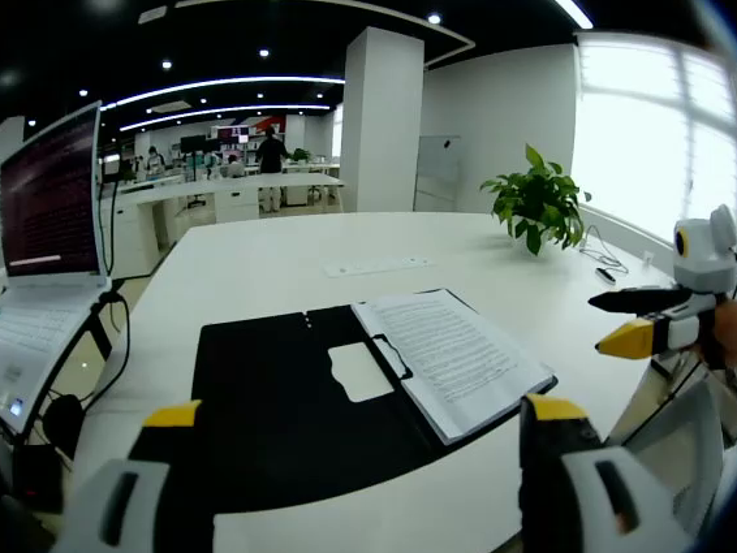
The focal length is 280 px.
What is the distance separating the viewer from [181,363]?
1.046ft

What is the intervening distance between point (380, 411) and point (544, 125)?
2966 mm

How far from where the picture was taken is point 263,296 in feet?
1.679

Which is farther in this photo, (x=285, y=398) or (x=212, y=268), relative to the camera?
(x=212, y=268)

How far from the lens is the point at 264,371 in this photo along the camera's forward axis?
33.5 cm

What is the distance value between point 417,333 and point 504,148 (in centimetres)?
296.2

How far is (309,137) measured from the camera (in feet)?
21.128

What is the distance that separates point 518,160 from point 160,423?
3.142 m

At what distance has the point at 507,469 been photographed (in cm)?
21.2

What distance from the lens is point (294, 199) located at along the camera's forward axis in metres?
4.766

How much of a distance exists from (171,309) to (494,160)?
126.45 inches

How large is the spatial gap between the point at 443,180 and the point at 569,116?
1.968 meters

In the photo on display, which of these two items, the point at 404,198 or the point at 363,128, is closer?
the point at 363,128

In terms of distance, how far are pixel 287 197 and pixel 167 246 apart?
2.523 metres

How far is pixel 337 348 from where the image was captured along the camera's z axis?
39.2 centimetres

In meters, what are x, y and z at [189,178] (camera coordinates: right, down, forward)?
(-3.245, -1.785, 3.988)

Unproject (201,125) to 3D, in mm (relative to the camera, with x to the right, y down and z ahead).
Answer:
(-4206, -3834, 5207)

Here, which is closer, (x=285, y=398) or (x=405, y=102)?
(x=285, y=398)

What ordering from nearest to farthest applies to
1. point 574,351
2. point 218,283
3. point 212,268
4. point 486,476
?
point 486,476
point 574,351
point 218,283
point 212,268

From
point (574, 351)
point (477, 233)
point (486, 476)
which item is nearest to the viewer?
point (486, 476)

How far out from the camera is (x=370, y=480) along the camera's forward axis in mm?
211

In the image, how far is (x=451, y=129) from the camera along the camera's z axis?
3210 millimetres

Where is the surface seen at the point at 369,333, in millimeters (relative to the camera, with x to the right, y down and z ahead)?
(1, 88, 418)
